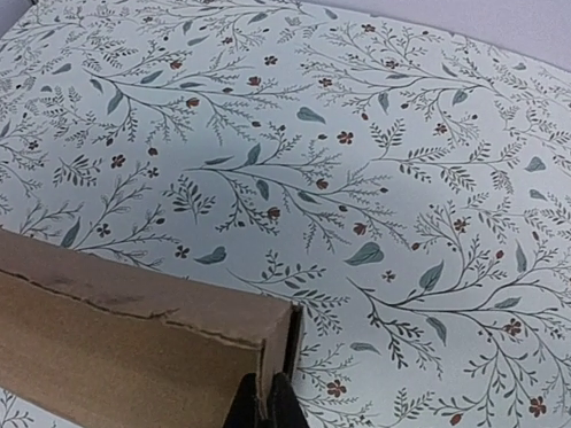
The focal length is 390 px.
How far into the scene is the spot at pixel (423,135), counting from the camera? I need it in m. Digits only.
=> 0.387
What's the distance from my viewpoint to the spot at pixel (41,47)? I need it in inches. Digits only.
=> 19.0
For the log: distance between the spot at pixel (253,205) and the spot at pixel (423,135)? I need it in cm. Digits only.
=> 19.1
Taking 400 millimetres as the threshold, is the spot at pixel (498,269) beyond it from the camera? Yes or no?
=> no
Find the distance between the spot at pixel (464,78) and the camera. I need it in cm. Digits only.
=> 42.7
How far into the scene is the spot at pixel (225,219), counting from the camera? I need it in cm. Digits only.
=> 34.7
